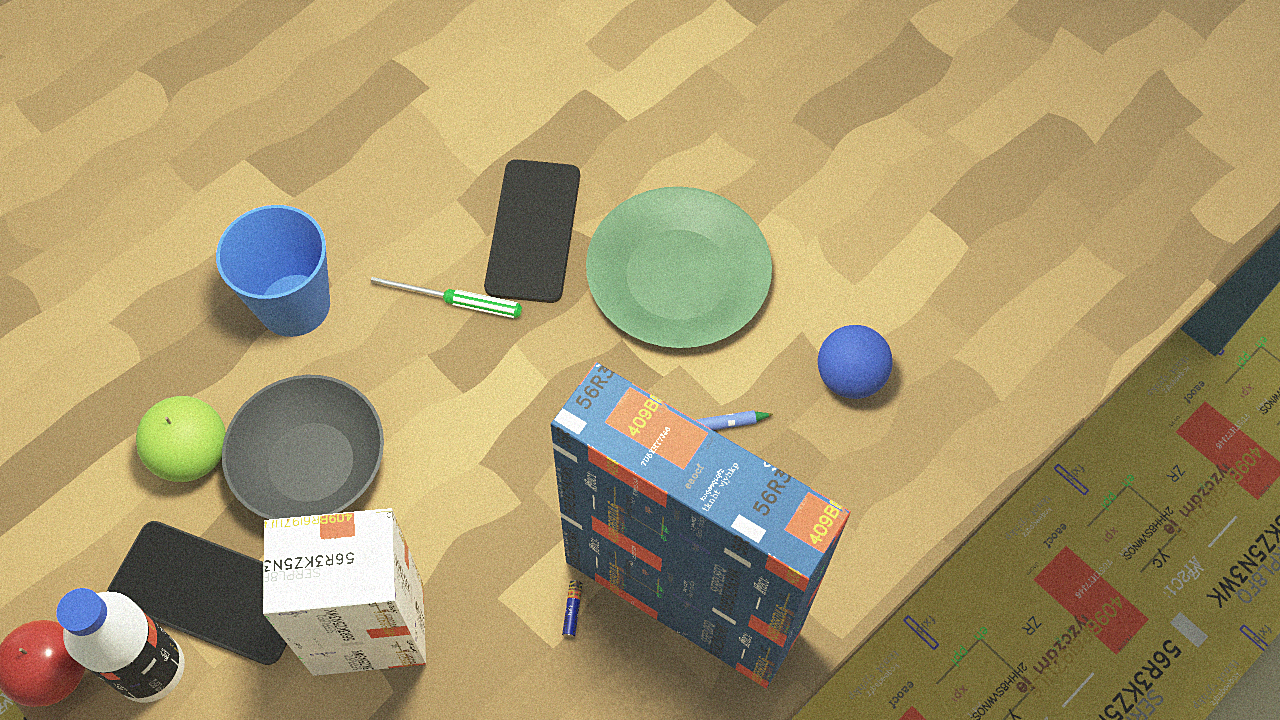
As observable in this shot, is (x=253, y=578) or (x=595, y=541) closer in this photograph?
(x=595, y=541)

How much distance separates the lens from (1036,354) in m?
1.242

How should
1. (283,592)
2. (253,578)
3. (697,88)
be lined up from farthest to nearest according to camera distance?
(697,88), (253,578), (283,592)

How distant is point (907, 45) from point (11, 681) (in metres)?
0.972

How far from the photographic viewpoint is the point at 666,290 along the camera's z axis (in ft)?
4.137

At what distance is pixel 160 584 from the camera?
1.132 metres

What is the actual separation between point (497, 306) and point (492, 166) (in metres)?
0.157

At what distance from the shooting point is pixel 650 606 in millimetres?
1111

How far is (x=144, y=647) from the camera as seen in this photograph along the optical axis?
3.356ft

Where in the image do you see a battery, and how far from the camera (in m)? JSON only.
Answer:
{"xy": [572, 609], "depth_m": 1.125}

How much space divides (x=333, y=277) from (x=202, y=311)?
117 millimetres

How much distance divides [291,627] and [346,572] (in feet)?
0.209

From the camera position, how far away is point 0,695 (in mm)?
1872

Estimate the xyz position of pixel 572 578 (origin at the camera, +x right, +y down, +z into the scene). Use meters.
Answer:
(-0.055, 0.177, 1.147)

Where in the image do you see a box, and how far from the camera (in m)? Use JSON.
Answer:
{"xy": [689, 523], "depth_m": 0.899}

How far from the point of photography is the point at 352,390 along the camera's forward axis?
117.9 cm

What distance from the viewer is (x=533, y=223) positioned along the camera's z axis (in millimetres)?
1285

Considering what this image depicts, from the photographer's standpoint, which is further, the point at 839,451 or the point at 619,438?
the point at 839,451

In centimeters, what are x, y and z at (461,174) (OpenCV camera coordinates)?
(-16.6, -17.2, 131.8)
